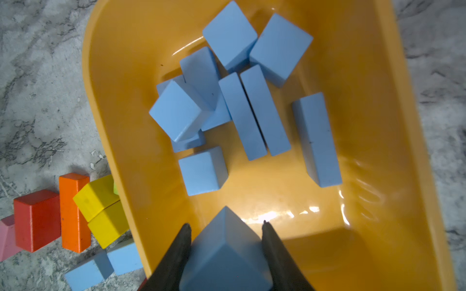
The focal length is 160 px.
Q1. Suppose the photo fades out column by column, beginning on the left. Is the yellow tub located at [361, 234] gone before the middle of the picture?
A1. No.

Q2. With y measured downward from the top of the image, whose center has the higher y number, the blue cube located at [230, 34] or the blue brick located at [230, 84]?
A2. The blue brick.

